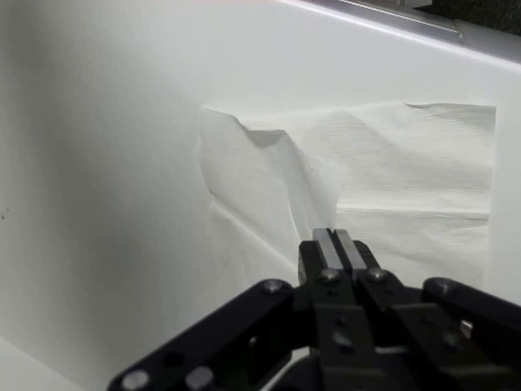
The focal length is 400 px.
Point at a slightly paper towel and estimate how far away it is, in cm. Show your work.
Pixel: (371, 169)
Opposite edges: (211, 192), (489, 195)
Size in pixels = √((489 - 211)² + (195 - 192)²) = 278 px
Actual size ≈ 20.4 cm
Depth = focal length × actual size / size in pixels = 400 × 20.4 / 278 = 29.4 cm
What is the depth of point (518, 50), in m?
0.255
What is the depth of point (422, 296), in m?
0.120
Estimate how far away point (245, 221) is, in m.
0.334
